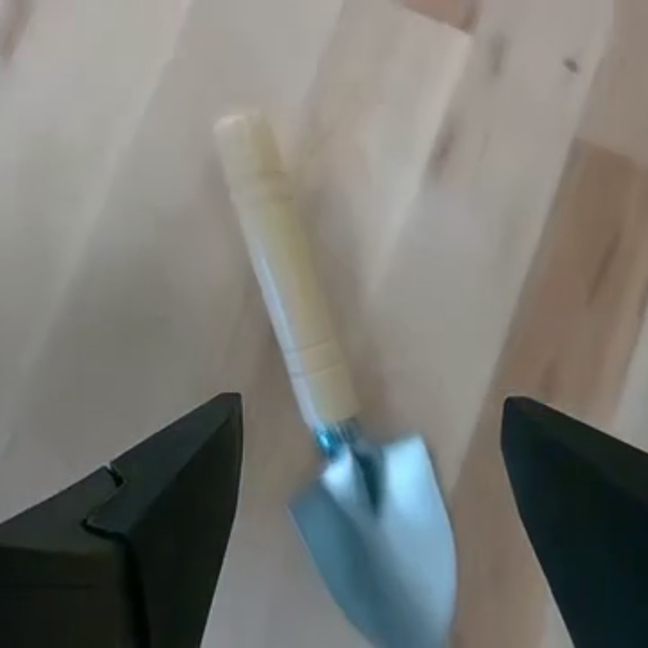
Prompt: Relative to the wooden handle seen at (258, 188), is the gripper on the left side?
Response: nope

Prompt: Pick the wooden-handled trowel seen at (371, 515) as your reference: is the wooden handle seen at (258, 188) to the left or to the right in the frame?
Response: left

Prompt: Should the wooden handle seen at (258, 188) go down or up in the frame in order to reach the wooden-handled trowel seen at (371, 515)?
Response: down

